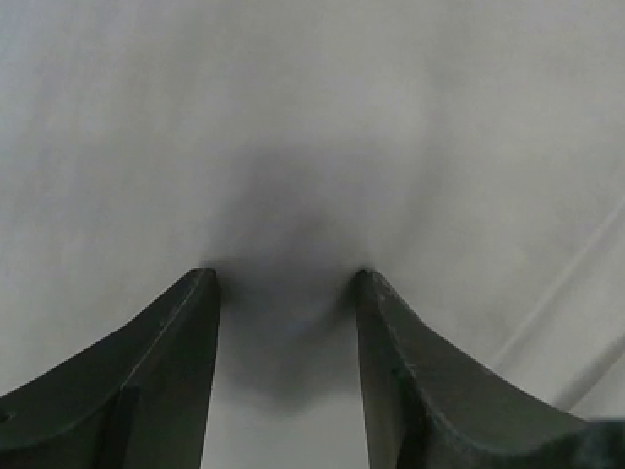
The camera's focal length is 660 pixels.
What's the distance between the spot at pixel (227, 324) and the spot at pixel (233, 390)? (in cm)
1.9 centimeters.
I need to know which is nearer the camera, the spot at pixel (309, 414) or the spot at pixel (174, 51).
The spot at pixel (174, 51).
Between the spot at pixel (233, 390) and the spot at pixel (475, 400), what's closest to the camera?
The spot at pixel (475, 400).
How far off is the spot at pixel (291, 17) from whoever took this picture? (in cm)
12.9 centimeters.
